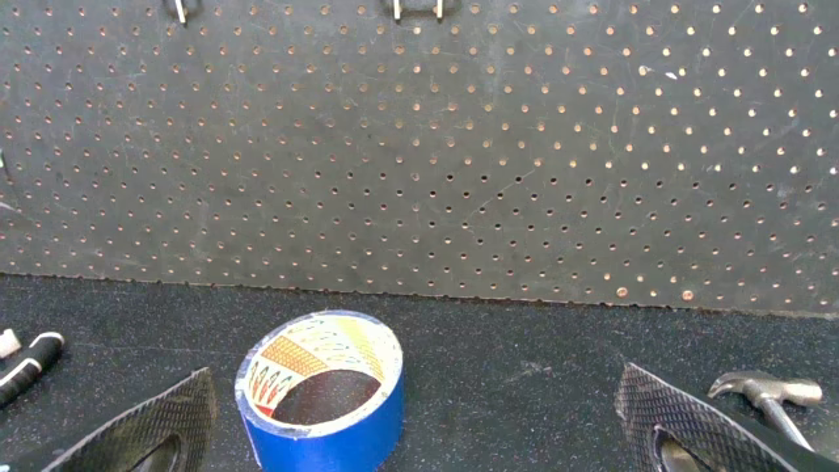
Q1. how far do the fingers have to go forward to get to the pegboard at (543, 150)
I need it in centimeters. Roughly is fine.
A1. 23cm.

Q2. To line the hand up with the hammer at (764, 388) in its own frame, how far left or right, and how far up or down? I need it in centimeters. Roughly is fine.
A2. 21cm to the right, 13cm down.

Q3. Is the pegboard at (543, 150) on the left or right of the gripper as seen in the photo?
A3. Right.

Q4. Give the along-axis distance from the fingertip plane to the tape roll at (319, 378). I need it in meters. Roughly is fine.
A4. 0.14m.

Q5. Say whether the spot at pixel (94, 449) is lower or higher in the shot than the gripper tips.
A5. Lower.

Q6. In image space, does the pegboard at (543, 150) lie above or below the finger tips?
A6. Above.

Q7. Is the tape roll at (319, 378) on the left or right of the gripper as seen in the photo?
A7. Left.

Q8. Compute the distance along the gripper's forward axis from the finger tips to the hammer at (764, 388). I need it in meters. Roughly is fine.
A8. 0.11m.

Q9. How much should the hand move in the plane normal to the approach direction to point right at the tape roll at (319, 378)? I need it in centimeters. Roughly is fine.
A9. 7cm to the left, 15cm down.

